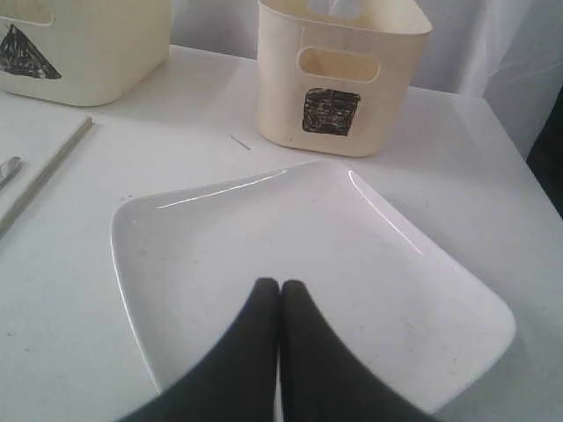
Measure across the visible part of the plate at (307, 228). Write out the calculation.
Physical span ≈ 28.9 cm
Opposite edges: (114, 262), (498, 296)
Span in the image = √((498 − 114)² + (296 − 262)²) = 386 px
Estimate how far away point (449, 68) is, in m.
0.725
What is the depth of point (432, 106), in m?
0.631
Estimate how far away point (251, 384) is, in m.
0.068
